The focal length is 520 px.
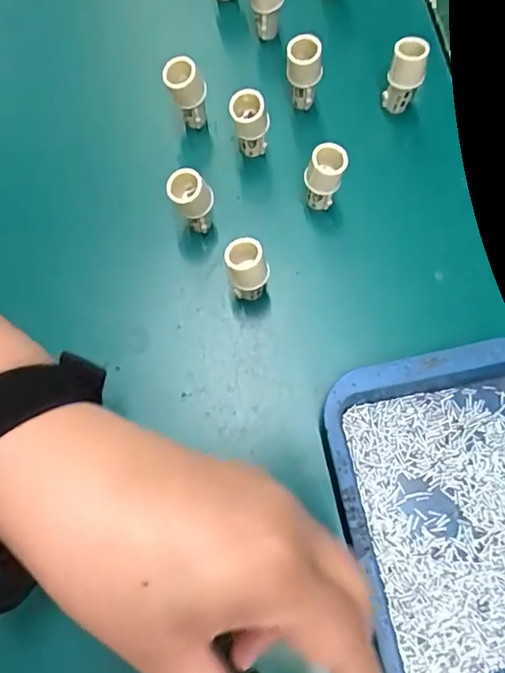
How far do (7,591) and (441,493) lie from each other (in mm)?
199

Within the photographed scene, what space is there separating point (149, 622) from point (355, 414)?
0.141 meters

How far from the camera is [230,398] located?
277 mm

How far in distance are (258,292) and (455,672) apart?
0.201 meters

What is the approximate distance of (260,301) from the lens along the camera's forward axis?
29.3 cm

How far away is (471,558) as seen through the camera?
0.249 m

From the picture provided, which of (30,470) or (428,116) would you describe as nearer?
(30,470)

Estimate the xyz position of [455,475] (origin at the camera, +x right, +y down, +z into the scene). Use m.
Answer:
(0.101, 0.069, 0.259)

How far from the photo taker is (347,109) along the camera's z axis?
32.4 cm

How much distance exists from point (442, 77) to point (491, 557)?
279mm

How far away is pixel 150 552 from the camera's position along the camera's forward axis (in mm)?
162

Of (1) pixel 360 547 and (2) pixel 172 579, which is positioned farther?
(1) pixel 360 547

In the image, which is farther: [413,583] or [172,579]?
[413,583]

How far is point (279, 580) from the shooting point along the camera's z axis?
0.160 metres

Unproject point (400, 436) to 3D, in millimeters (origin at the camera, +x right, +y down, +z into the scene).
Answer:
(75, 51, 264)

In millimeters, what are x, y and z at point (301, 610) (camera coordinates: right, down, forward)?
(15, 85, 161)

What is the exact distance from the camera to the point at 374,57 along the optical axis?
0.333m

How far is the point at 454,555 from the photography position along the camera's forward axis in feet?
0.818

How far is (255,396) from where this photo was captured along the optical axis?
0.906 ft

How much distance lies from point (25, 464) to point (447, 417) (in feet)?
0.656

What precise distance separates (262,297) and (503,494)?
0.158 m

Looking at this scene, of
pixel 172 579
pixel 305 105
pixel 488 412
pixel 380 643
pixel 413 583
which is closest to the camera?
pixel 172 579

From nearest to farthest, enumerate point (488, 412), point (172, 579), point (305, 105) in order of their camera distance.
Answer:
point (172, 579)
point (488, 412)
point (305, 105)
